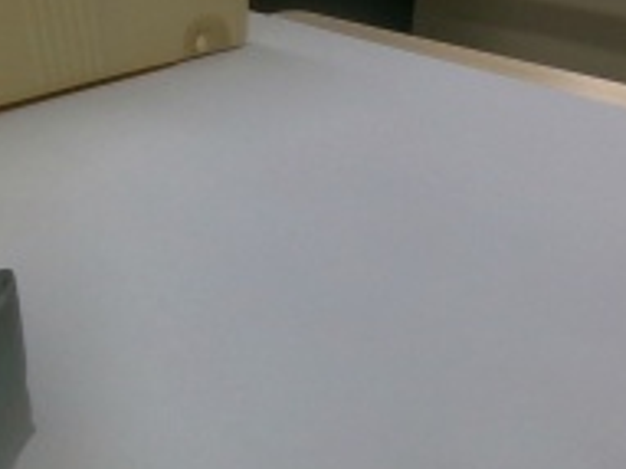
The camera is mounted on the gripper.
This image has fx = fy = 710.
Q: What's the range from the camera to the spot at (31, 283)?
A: 11.8 in
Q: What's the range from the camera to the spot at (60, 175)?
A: 15.4 in
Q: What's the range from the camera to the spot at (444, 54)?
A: 22.7 in
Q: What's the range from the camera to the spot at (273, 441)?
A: 8.7 in
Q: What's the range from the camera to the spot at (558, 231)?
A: 12.6 in
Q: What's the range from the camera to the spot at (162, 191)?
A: 14.5 in
